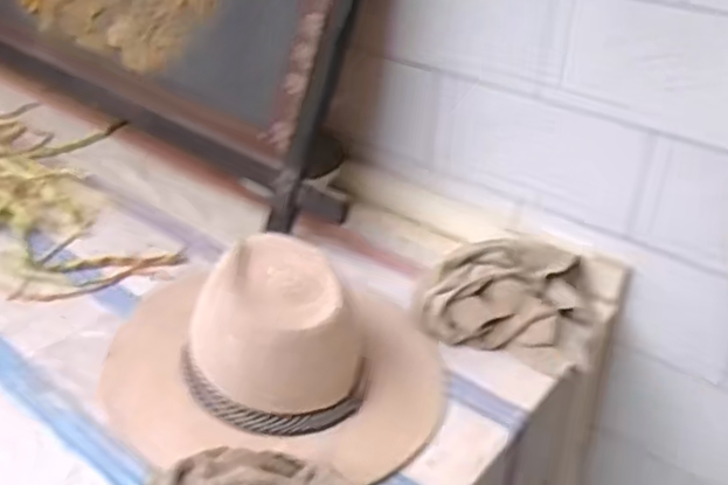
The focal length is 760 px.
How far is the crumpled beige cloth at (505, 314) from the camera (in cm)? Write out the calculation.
Edge pixels: (414, 306), (595, 307)
Actual span ≈ 20.5 cm
Apparent span = √((595 − 414)² + (307 − 306)²) = 181 px
Depth = focal length × actual span / apparent span = 760 × 20.5 / 181 = 86.1 cm
